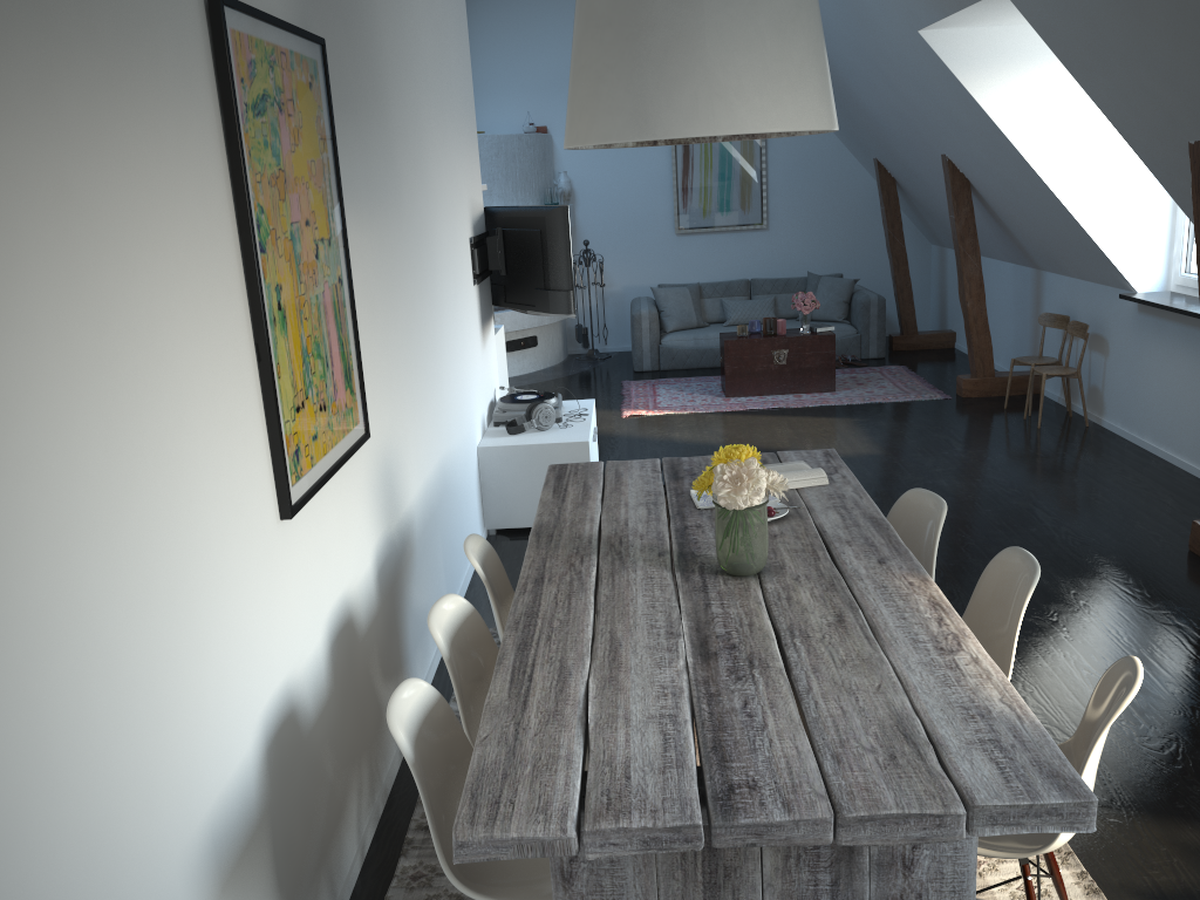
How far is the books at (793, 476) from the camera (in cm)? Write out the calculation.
Edges: (765, 465), (828, 483)
Actual span ≈ 23.3 cm
Span in pixels = √((828 - 765)² + (483 - 465)²) = 66 px
Focal length ≈ 1040 px
Depth = focal length × actual span / span in pixels = 1040 × 23.3 / 66 = 367.2 cm
